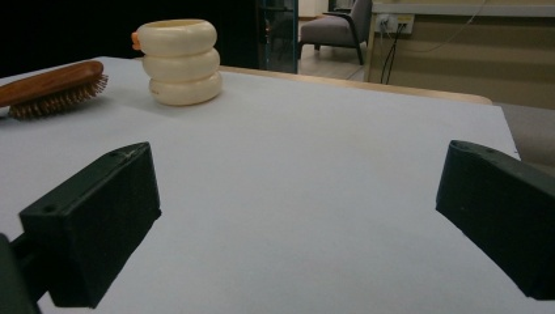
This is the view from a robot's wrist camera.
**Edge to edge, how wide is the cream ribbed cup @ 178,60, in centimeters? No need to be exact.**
10cm

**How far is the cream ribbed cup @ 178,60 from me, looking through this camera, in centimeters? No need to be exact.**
36cm

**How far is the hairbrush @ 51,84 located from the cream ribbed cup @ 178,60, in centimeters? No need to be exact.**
16cm

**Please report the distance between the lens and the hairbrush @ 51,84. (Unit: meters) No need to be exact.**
0.35m

